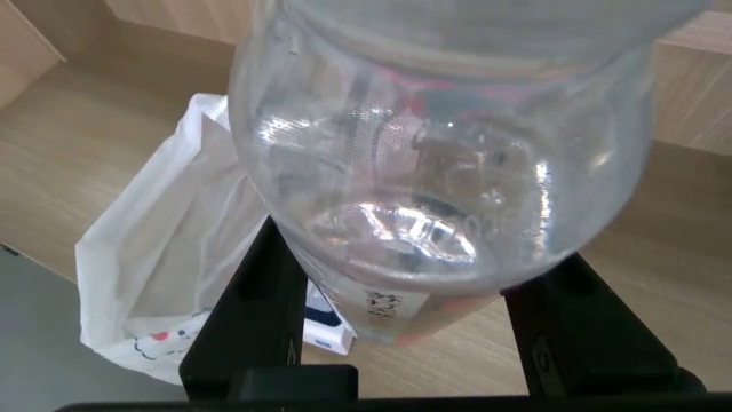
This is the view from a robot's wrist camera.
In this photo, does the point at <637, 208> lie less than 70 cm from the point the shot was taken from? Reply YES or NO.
YES

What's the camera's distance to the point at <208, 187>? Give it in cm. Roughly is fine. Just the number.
52

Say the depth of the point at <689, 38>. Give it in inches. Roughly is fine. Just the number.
17

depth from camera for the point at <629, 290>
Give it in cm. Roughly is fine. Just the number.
43

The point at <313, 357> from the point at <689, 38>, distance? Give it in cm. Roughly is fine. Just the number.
56

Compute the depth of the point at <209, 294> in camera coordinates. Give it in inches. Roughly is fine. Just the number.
18

